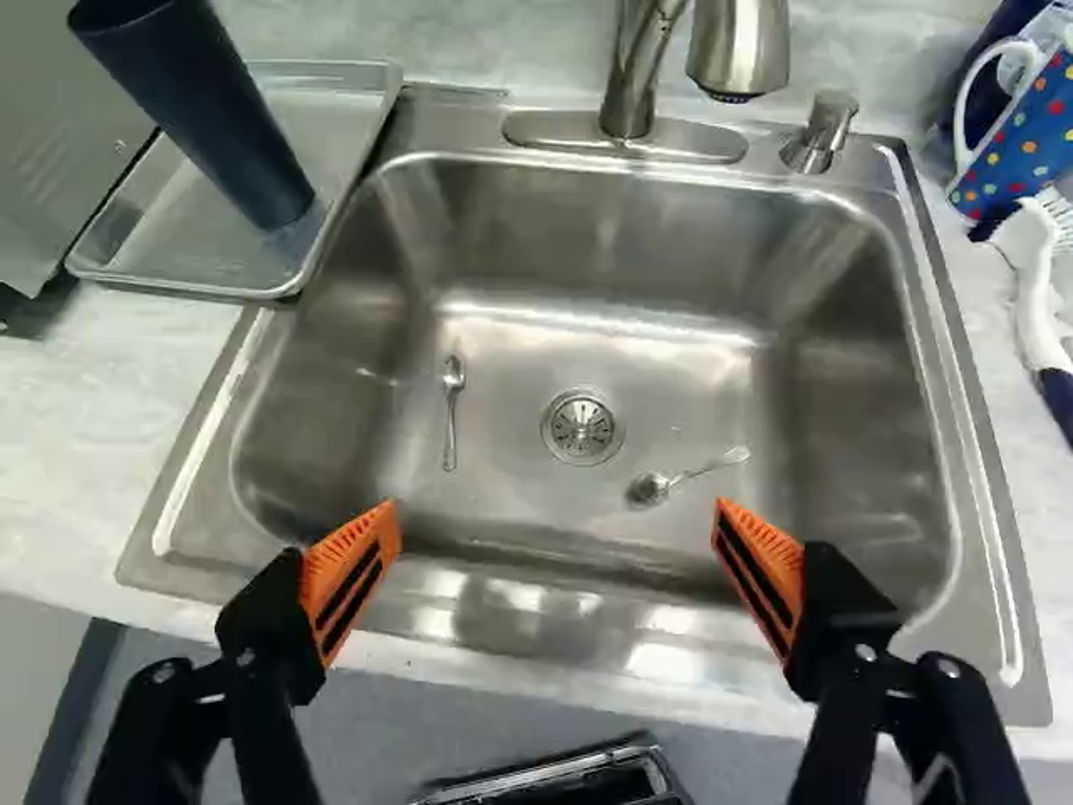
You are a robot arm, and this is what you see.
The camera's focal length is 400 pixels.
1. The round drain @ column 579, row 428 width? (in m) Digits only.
0.097
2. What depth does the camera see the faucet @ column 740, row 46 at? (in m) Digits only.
0.187
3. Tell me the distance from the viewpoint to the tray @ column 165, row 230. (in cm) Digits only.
38.7
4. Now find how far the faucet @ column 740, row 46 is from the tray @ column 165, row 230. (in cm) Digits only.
51.3
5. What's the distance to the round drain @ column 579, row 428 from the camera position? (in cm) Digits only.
54.3
